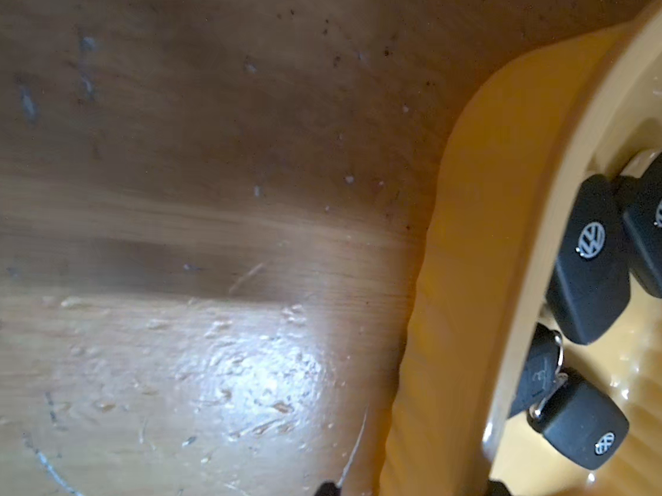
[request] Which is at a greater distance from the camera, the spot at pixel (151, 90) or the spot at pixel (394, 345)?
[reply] spot at pixel (394, 345)
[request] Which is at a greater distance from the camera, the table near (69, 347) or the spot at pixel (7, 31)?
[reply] table near (69, 347)
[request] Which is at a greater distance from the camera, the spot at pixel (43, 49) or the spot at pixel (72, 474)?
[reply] spot at pixel (72, 474)
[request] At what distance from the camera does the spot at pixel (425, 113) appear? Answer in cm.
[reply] 12
